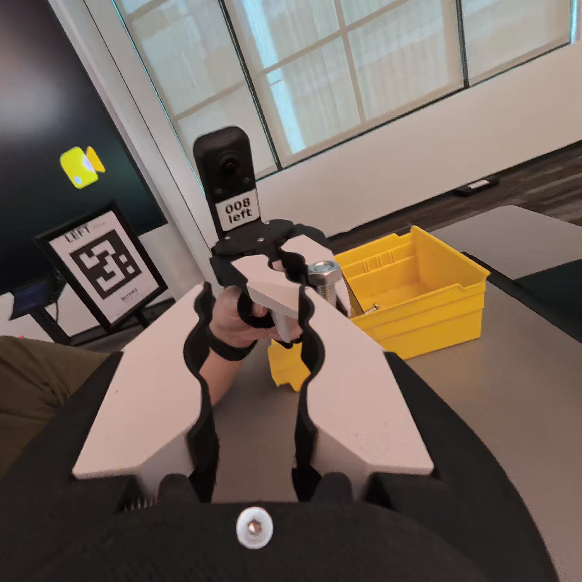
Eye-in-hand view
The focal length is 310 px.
What's the camera depth reading for pixel (x=479, y=23) in meters? Round it.
approximately 2.5 m
What's the camera depth reading for pixel (x=421, y=57) in meters? Round it.
approximately 2.6 m
What's the camera depth reading for pixel (x=520, y=74) in meters? Round it.
approximately 2.6 m
What's the camera depth reading for pixel (x=327, y=47) in meters? Round it.
approximately 2.5 m
